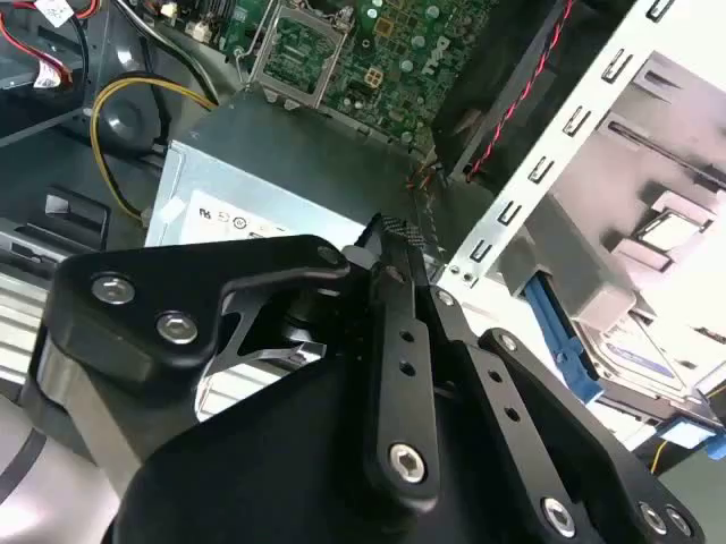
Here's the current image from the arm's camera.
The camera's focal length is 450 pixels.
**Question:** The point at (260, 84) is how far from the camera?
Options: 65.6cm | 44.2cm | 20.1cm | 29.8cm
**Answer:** 29.8cm

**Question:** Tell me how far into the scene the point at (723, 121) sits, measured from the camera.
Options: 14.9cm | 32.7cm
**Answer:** 32.7cm

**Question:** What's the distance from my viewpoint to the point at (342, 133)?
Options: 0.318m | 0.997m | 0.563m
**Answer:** 0.318m

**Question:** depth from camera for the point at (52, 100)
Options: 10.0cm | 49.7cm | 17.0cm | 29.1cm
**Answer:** 29.1cm

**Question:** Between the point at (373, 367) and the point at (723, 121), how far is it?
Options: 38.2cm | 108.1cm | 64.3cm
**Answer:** 38.2cm

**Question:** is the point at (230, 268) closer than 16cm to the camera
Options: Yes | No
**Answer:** Yes

